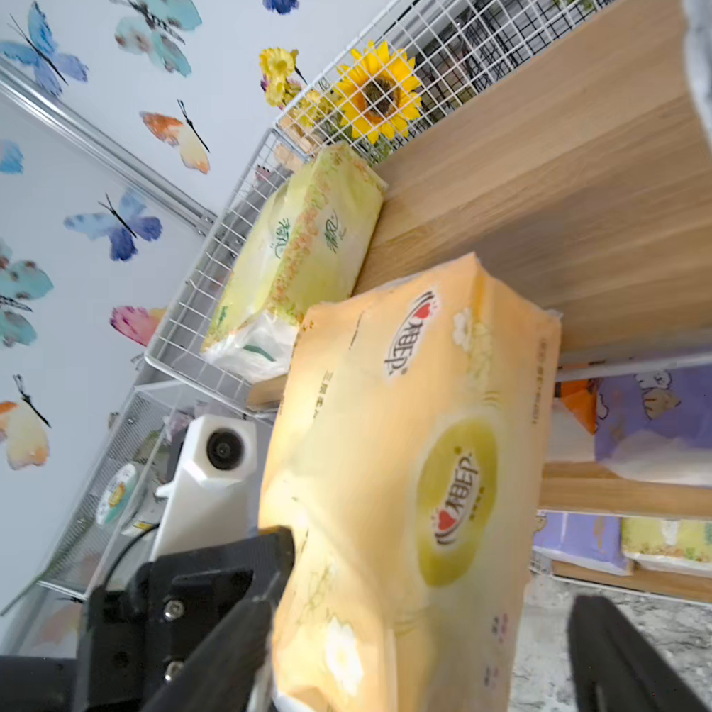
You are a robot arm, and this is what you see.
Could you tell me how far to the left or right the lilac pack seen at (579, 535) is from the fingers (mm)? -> 169 mm right
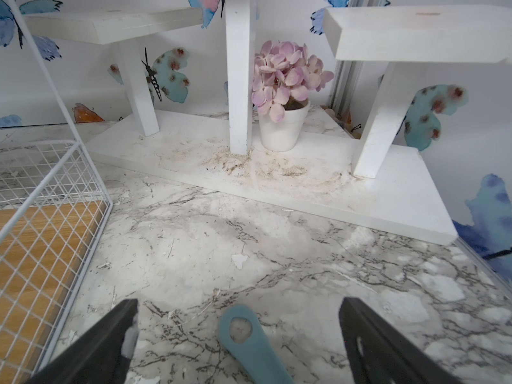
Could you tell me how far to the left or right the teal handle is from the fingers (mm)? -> 9 mm right
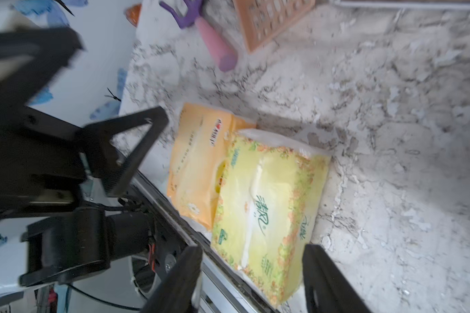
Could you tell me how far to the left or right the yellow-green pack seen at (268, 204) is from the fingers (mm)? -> 17 mm right
